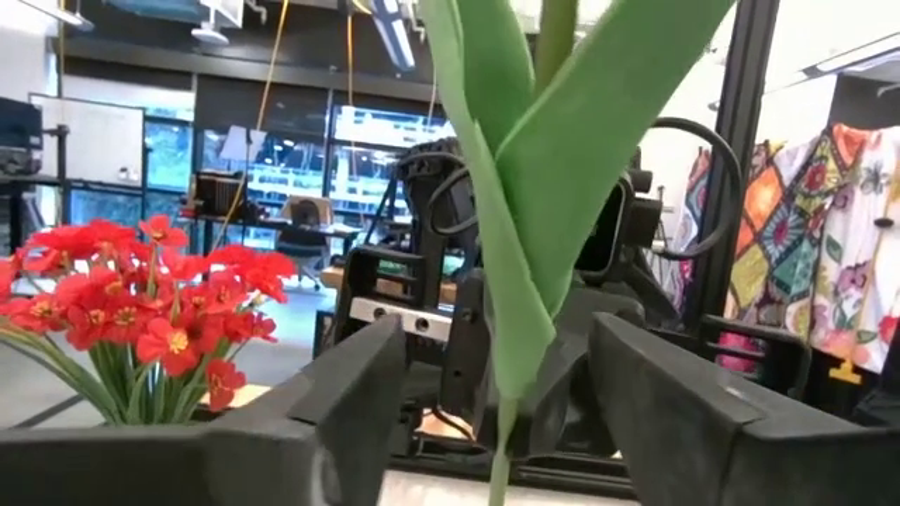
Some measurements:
What direction, left or right, puts the gripper in line with the flower @ <227, 378>? Tell me briefly.
Answer: Left, that's it.
Measure how far the flower @ <227, 378> sits above or below the gripper's centerline in the wrist view. Round it. Tell me briefly.
Answer: Looks like 5 inches down.
How long is a straight line from the fingertips to the leaf @ <498, 75>? Round it. Tell me briefly.
Answer: Roughly 2 inches.
Tool tip moves 10 inches along its heading. Still short of the flower @ <227, 378> afterwards? Return a boolean.
Answer: False
